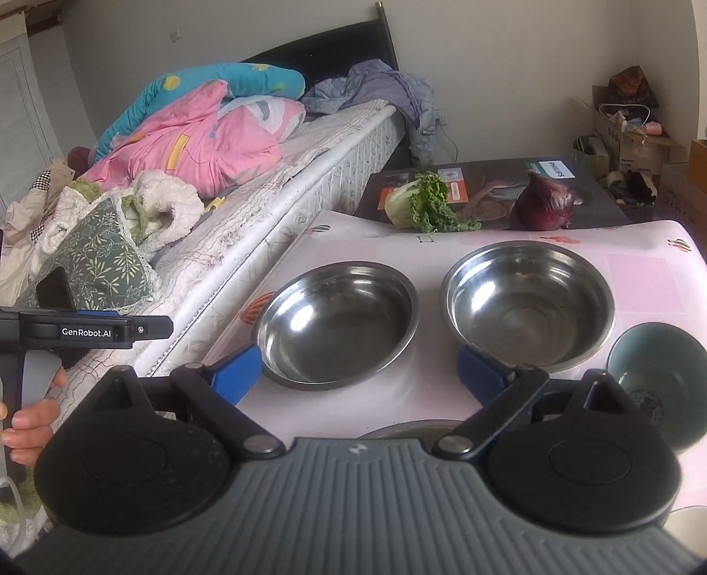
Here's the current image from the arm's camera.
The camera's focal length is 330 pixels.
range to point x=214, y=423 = 62 mm
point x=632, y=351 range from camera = 198 mm
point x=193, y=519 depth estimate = 34 mm
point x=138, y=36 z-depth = 1683 mm
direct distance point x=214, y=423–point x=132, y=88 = 3147 mm
